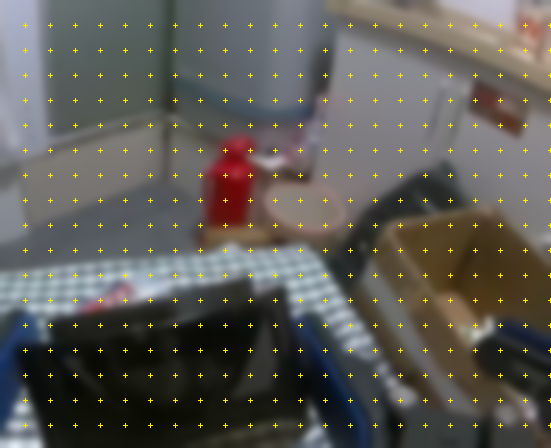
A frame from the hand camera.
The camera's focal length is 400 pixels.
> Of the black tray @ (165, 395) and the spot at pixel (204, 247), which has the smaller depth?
black tray @ (165, 395)
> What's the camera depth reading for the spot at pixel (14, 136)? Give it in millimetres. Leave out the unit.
920
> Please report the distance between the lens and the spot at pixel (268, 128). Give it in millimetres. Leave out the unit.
1168
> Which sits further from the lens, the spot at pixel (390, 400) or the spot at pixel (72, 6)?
spot at pixel (72, 6)
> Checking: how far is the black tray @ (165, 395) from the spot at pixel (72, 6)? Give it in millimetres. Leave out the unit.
1209
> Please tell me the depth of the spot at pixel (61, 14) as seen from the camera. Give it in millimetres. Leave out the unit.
921
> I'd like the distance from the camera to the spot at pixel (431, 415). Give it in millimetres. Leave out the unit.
77
